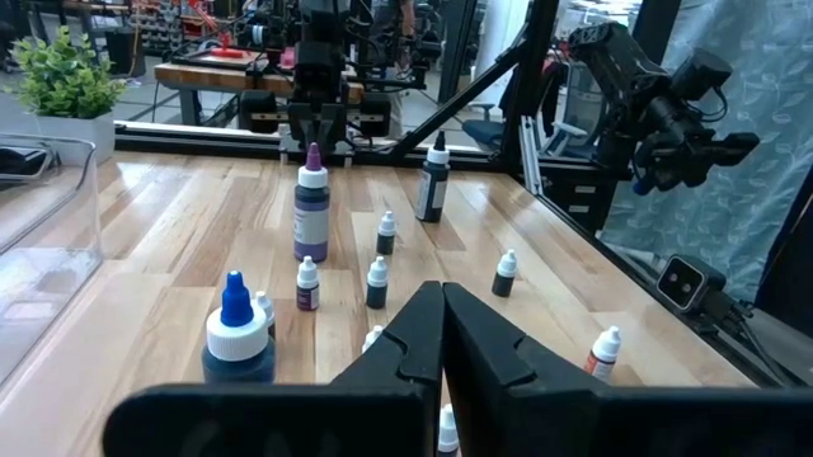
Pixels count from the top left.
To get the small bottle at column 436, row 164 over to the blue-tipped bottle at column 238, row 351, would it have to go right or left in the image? left
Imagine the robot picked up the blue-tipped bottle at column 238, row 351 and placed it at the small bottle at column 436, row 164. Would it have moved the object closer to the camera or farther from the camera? farther
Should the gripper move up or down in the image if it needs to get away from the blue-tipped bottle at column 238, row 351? up
